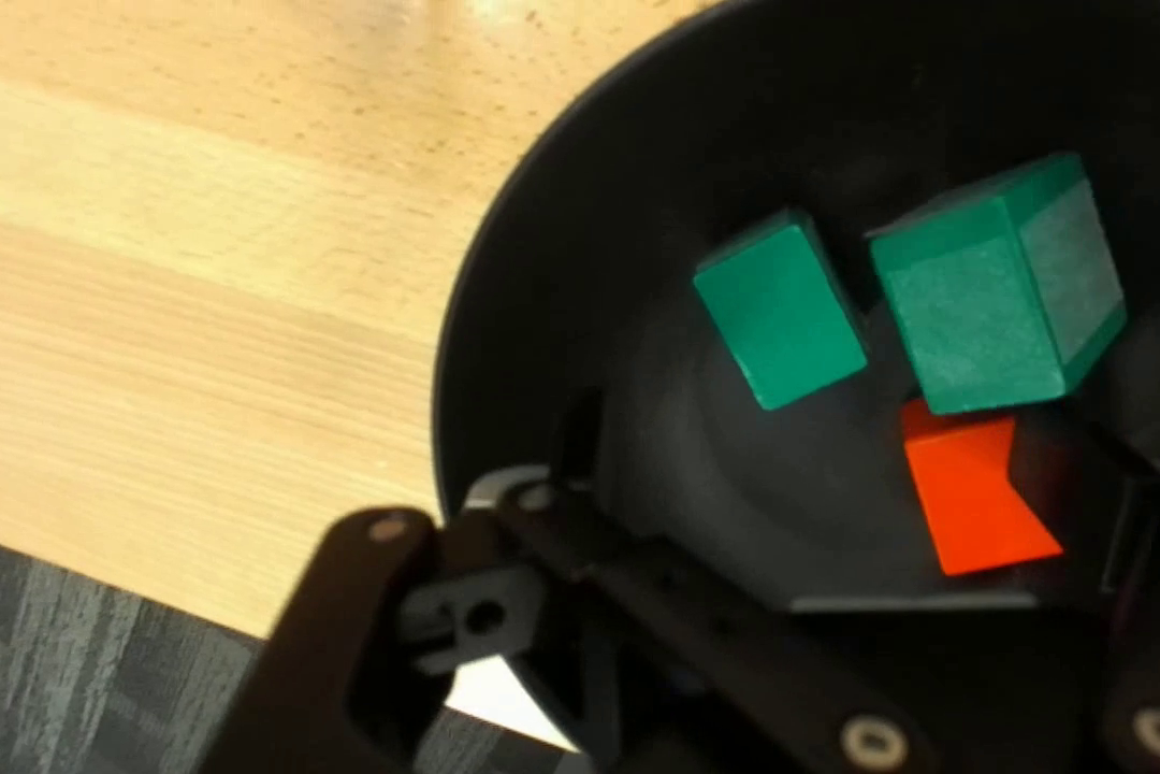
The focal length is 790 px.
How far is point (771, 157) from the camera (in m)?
0.166
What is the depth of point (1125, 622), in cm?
8.1
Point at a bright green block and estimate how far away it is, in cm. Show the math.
Pixel: (778, 312)
Edges: (743, 234), (817, 390)
Apparent span = sqrt((817 - 743)**2 + (390 - 234)**2) = 173 px
Actual span ~ 3.9 cm
Distance from the camera = focal length * actual span / apparent span = 790 * 3.9 / 173 = 17.8 cm
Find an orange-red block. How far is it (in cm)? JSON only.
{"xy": [968, 495], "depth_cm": 17.4}
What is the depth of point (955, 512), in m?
0.177
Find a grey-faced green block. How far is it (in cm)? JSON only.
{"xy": [999, 285], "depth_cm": 14.4}
